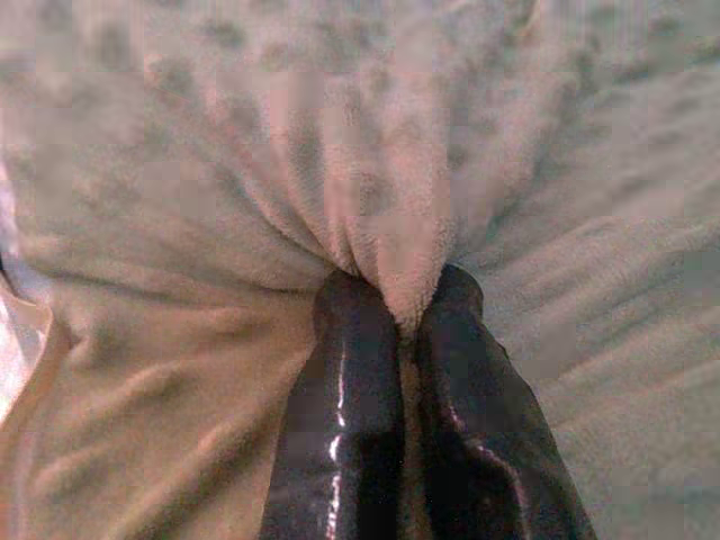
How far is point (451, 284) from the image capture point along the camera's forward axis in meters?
0.082

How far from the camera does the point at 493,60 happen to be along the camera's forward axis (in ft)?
0.422

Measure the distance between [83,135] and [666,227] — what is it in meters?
0.132

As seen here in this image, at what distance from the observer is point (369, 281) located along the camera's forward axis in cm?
8.5

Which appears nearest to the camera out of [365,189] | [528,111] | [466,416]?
[466,416]

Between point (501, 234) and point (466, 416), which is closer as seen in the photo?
point (466, 416)

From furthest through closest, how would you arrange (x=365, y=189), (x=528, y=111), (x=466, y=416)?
(x=528, y=111) > (x=365, y=189) > (x=466, y=416)

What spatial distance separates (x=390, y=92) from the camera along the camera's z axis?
0.107 m

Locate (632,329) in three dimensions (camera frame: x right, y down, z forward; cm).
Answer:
(5.3, 1.2, 9.1)

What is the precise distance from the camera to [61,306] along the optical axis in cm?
9.2

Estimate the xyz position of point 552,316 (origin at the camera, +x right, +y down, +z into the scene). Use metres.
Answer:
(0.038, 0.009, 0.094)

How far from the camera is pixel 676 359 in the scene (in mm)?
83

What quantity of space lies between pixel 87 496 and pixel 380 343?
59 mm

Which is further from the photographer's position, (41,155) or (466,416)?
(41,155)

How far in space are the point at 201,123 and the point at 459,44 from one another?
7.4 centimetres

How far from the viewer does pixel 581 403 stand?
0.085m

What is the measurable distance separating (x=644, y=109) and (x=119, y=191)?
0.137 m

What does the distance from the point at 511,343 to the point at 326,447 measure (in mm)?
50

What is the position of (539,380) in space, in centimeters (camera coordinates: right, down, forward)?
(3.4, 2.1, 8.9)

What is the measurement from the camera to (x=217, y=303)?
96 millimetres

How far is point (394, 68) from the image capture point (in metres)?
0.115

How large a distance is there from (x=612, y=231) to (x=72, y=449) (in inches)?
4.62
